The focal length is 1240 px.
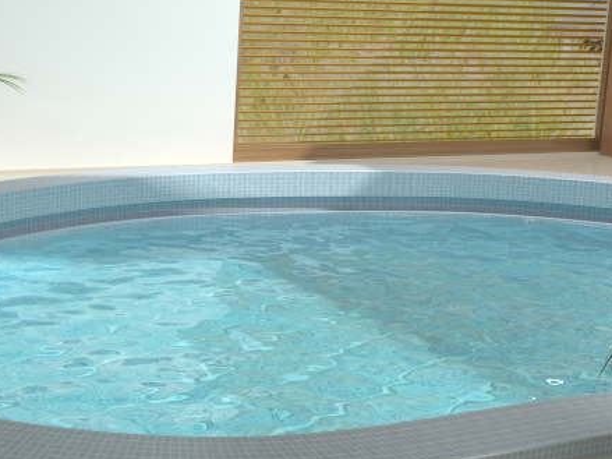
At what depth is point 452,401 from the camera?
557 centimetres

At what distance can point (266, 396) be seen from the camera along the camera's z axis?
5448 mm

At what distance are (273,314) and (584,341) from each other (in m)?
1.64

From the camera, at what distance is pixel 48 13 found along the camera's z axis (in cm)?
939

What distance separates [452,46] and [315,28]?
1.93m

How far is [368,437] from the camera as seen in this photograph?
13.4 feet

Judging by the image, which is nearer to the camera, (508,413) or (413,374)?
(508,413)

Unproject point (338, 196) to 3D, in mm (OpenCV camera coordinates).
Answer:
(250, -266, 9985)

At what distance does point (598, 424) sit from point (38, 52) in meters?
6.23

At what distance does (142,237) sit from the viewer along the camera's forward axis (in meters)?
8.61

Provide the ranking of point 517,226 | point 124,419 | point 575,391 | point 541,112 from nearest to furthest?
point 124,419 → point 575,391 → point 517,226 → point 541,112

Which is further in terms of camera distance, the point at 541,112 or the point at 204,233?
the point at 541,112

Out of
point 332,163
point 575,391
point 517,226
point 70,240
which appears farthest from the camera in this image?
point 332,163

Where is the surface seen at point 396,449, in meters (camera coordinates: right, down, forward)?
(0.29, 0.71, 4.00)

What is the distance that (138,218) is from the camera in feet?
30.4

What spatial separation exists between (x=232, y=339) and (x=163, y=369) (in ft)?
2.06

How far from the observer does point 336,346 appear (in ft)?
20.6

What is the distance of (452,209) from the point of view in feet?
34.0

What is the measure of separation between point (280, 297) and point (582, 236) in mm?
3281

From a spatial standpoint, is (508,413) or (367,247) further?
(367,247)

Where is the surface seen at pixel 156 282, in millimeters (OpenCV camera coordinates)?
(-893, 317, 7365)

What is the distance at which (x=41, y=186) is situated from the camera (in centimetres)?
848

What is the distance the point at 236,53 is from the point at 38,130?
181cm
